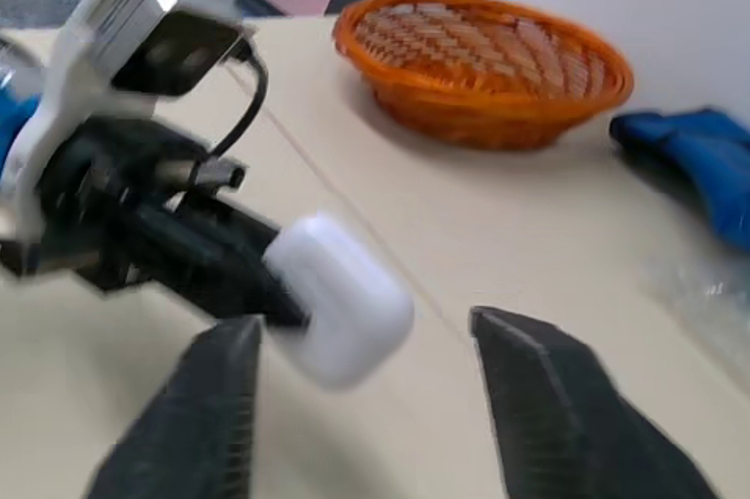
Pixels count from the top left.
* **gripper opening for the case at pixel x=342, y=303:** 6 centimeters
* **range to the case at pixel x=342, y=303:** 21 centimeters
